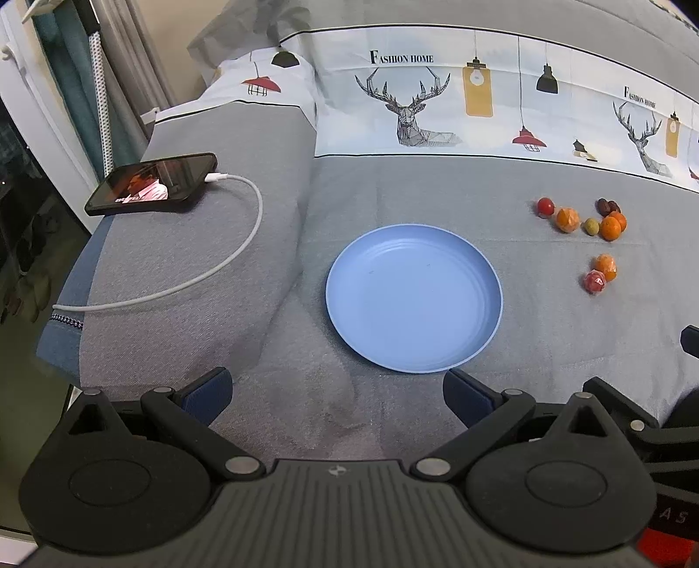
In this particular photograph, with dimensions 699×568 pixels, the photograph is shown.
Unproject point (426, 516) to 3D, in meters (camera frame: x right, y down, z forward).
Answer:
(0.015, 0.039, 0.045)

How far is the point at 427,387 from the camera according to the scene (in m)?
0.313

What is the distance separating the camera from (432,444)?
11.14 inches

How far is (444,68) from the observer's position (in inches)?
20.49

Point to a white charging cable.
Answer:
(222, 265)

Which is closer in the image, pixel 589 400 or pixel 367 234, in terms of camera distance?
pixel 589 400

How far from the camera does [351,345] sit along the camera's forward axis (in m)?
0.322

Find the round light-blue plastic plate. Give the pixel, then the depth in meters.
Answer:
(414, 297), 0.371 meters

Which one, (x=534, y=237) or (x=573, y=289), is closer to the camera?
(x=573, y=289)

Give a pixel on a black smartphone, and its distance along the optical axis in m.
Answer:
[153, 184], 0.284 m

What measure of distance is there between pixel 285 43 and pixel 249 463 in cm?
72.5

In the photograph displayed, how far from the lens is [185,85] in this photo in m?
0.778

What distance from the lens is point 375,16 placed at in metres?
0.457

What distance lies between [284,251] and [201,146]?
0.590 feet

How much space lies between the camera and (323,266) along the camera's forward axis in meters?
0.415

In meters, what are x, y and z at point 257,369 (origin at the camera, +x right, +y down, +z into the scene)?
(-0.074, 0.069, 0.277)

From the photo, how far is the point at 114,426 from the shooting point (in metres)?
0.065

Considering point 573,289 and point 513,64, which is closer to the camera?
point 573,289

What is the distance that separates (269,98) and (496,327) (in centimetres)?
46.0

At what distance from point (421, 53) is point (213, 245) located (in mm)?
563
